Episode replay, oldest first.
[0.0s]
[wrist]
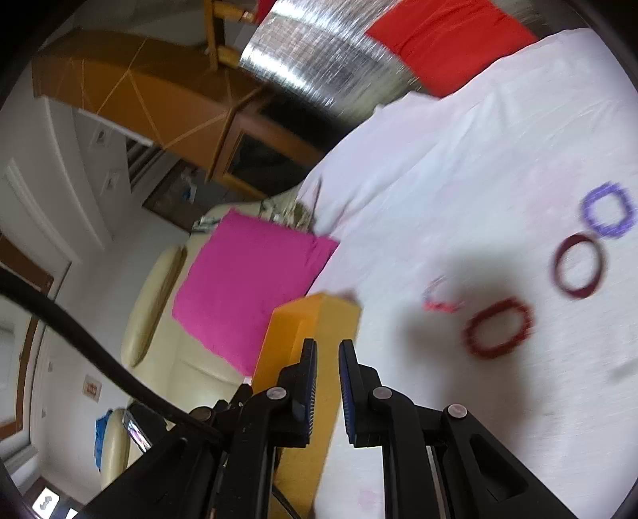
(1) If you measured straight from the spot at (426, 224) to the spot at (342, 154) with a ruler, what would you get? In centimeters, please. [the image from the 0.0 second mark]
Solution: 36.1cm
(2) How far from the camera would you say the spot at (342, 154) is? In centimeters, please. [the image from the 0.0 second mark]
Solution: 55.4cm
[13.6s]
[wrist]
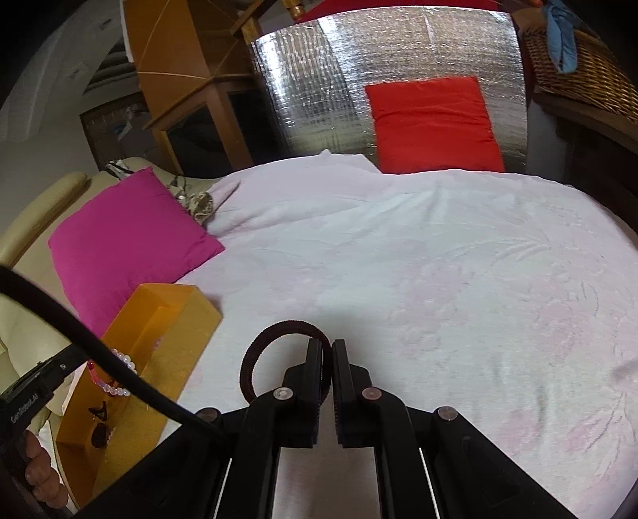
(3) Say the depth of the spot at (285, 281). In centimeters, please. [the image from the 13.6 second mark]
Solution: 34.4cm
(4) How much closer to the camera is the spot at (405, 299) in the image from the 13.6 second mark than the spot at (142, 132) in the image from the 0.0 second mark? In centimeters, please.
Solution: 50.4cm
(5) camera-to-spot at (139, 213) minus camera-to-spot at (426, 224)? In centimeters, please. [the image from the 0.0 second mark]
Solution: 310.0cm
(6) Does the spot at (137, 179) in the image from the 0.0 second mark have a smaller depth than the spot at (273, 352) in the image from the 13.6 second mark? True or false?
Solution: false
